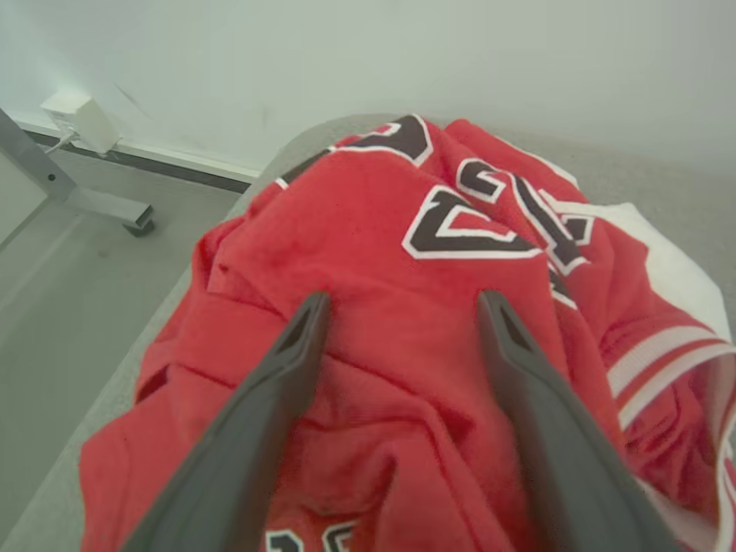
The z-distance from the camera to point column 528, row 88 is 34.8 centimetres.
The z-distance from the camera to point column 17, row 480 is 48.3 centimetres.
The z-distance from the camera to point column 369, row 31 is 36.5 centimetres.
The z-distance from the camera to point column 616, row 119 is 33.7 centimetres.
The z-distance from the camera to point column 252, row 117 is 50.2 centimetres.
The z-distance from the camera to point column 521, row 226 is 12.7 centimetres.
